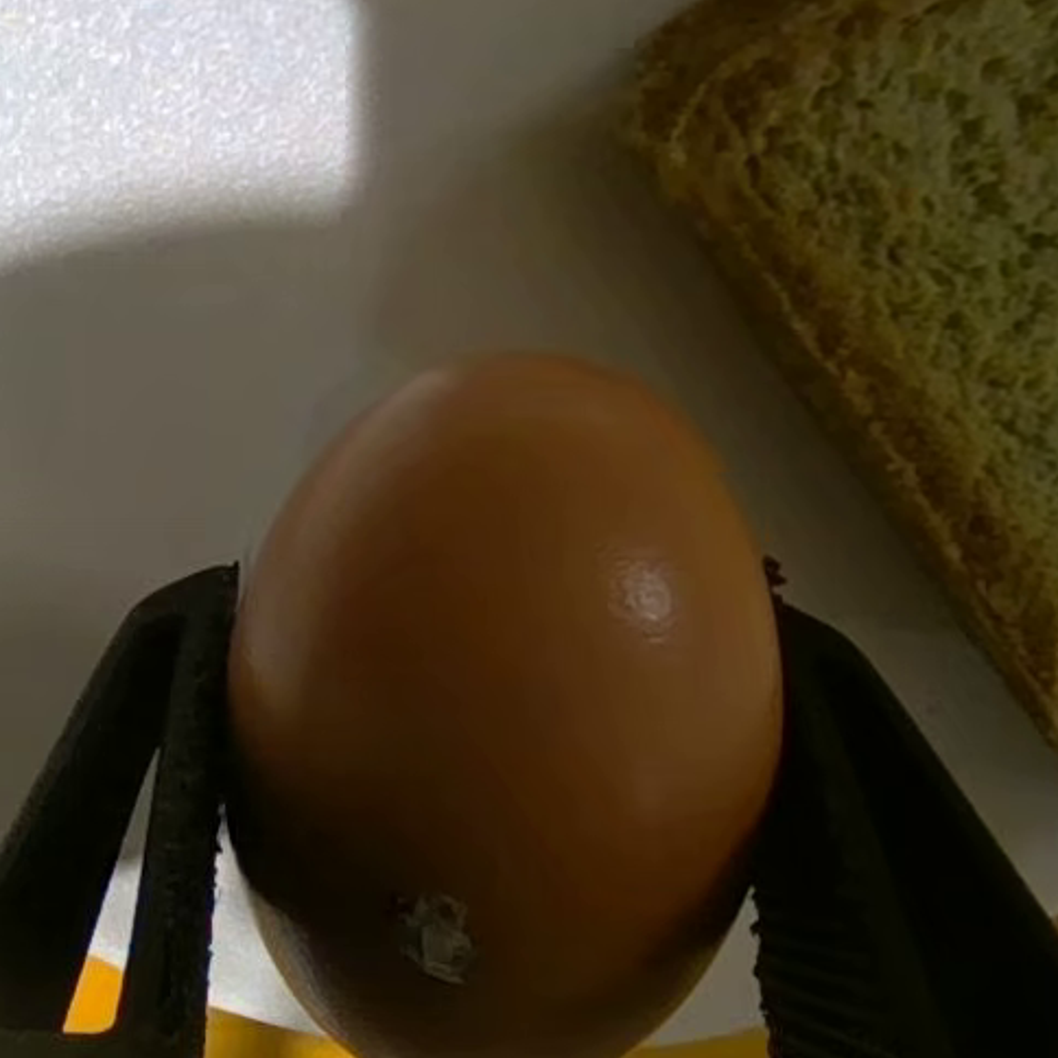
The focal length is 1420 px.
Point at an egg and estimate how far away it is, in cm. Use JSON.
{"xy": [506, 663], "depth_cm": 9.1}
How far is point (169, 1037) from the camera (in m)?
0.084
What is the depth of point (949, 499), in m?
0.130
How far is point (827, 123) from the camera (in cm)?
11.2
